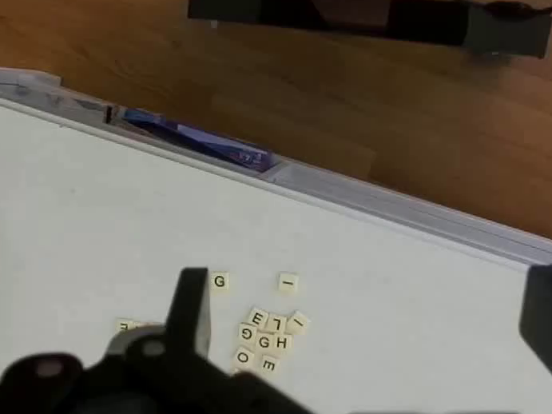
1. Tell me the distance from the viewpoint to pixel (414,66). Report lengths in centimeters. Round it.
115 cm.
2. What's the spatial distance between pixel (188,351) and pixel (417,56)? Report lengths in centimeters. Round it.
111 cm.
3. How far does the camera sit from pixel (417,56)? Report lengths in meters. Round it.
1.14 m.
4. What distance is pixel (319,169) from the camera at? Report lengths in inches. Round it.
45 in.
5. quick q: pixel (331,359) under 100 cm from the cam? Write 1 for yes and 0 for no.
1
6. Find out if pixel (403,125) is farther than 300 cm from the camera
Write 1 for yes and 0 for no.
0
